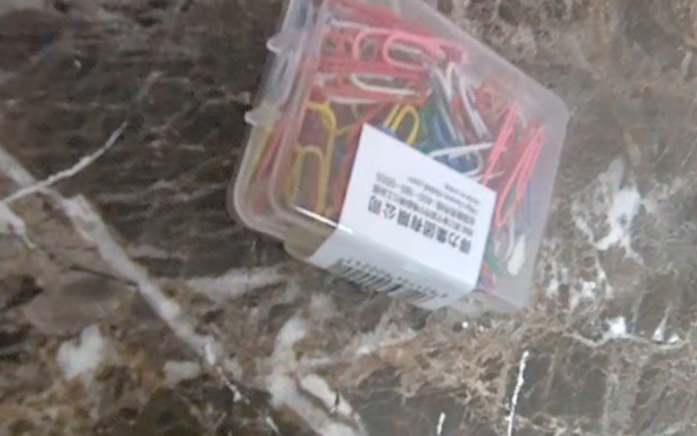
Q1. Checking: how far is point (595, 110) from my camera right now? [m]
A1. About 0.189 m.

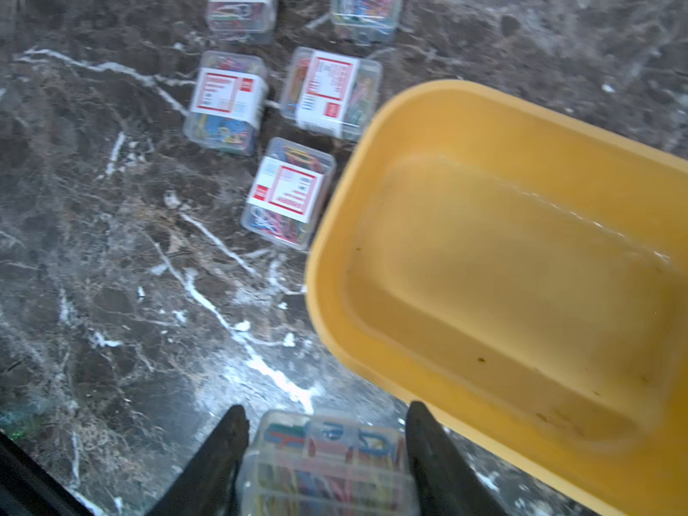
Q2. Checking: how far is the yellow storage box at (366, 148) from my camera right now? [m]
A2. About 0.164 m.

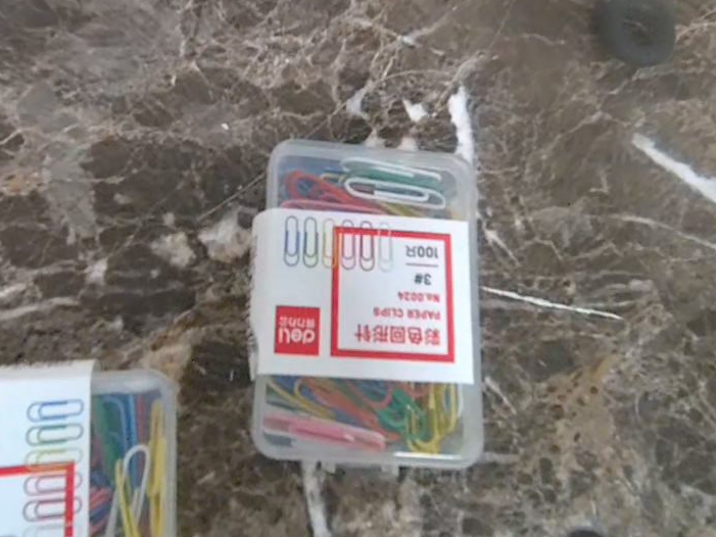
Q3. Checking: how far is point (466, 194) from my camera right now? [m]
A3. About 0.173 m.

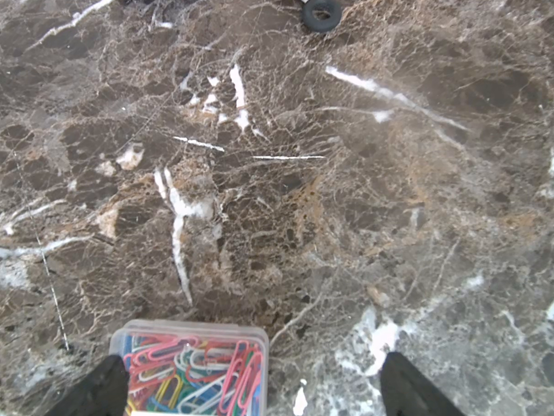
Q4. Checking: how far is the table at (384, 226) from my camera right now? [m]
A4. About 0.168 m.

